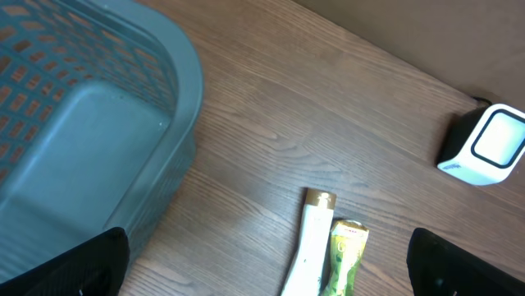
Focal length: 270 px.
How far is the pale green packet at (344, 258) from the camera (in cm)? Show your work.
Real size ≈ 4.8 cm
Edges: (330, 257), (360, 261)
Size in pixels = sqrt((360 - 330)^2 + (261 - 257)^2) = 30 px
Depth = focal length * real size / size in pixels = 270 * 4.8 / 30 = 43.2 cm
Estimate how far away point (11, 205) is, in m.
0.413
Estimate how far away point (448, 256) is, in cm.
7.2
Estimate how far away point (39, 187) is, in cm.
42.4
